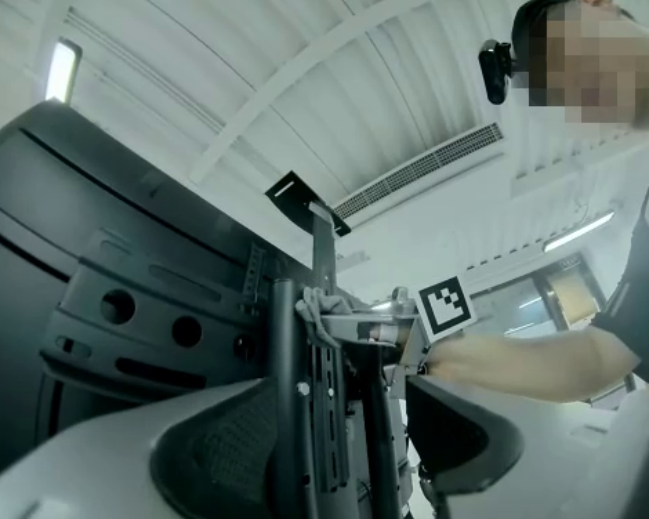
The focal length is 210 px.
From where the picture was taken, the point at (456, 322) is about eight inches away.
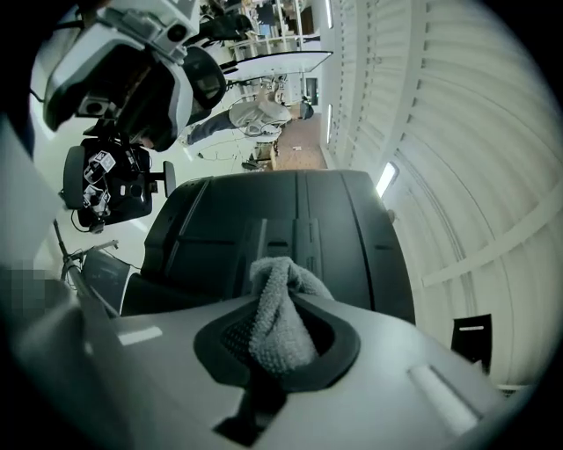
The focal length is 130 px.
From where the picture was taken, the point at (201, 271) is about ten inches away.
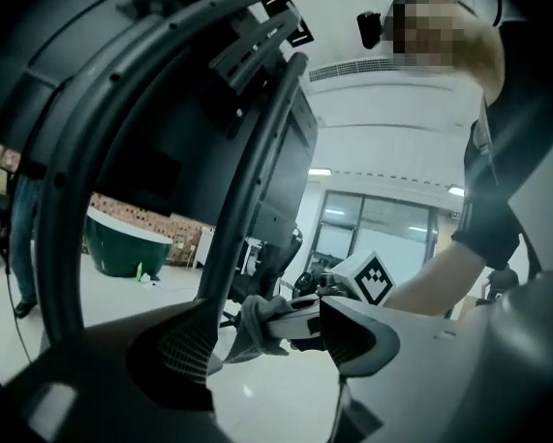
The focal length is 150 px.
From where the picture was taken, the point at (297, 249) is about fifty-three inches away.
